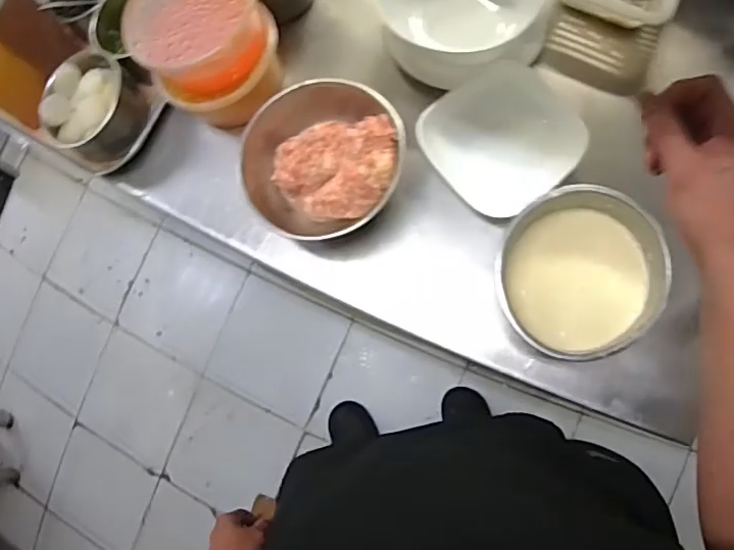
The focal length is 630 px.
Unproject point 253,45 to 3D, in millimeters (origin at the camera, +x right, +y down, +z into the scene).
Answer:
(-125, -237, 622)

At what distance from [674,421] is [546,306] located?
0.661 feet

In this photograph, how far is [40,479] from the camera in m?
1.397

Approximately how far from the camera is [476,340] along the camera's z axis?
64.3 centimetres

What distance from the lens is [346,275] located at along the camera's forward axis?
0.672 meters

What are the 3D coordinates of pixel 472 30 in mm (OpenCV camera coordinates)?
(117, -278, 667)

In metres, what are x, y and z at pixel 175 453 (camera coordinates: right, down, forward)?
(-0.469, 0.436, 1.425)

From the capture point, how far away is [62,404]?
4.789 feet

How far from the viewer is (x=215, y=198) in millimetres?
696

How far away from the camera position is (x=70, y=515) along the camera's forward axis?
1.377 m

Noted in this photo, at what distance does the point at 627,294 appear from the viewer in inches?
21.69

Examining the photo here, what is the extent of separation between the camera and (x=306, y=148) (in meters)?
0.642

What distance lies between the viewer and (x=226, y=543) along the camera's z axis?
0.638 meters
